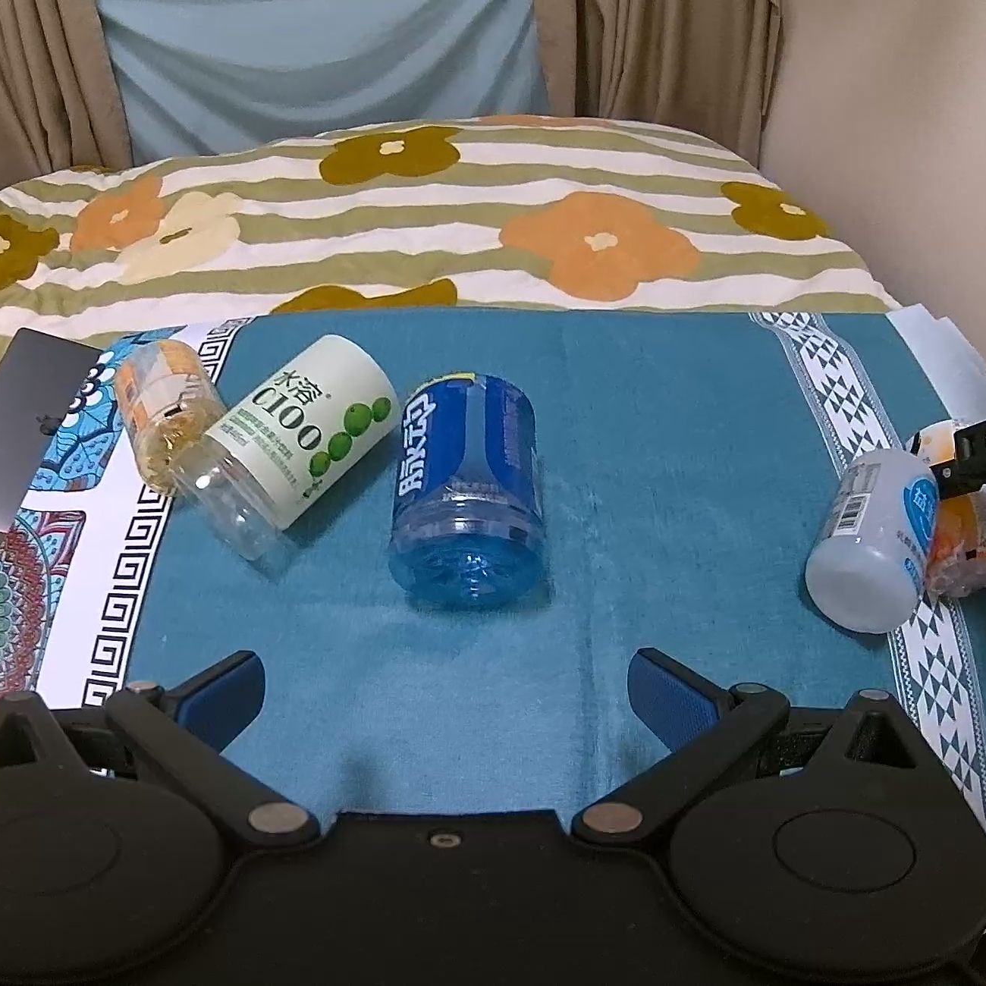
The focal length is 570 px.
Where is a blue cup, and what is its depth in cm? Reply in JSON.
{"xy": [466, 501], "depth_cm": 21.0}
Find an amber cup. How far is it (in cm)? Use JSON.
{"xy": [162, 410], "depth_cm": 25.7}
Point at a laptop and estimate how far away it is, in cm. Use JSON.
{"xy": [14, 425], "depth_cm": 50.5}
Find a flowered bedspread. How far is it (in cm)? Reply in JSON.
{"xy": [382, 221], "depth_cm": 77.0}
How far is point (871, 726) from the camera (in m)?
0.076
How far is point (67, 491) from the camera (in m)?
0.310
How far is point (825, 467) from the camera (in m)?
0.280
